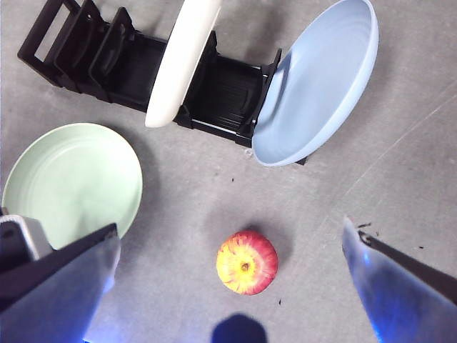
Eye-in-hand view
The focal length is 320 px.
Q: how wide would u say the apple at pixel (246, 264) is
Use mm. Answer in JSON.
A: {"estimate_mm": 68}
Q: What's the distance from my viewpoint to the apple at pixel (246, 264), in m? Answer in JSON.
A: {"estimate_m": 0.356}
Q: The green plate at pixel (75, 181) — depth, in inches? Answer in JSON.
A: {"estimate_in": 17.9}
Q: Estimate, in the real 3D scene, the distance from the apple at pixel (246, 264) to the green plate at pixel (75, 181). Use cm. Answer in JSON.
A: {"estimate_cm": 27.2}
